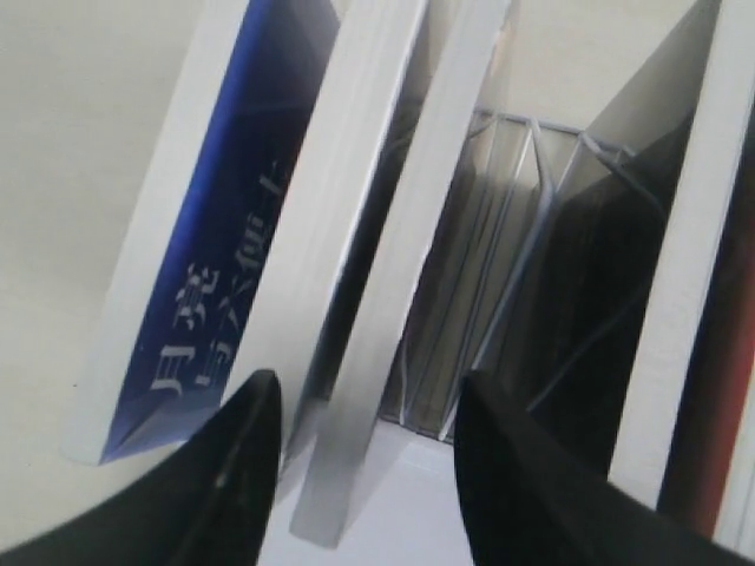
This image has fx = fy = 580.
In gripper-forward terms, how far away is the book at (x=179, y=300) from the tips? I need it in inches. 1.3 in or so.
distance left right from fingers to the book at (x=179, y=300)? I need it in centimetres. Around 4.9 cm to the left.
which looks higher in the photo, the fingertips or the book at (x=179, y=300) In the photo, the book at (x=179, y=300) appears higher than the fingertips.
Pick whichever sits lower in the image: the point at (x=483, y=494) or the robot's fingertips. The point at (x=483, y=494) is lower in the image.
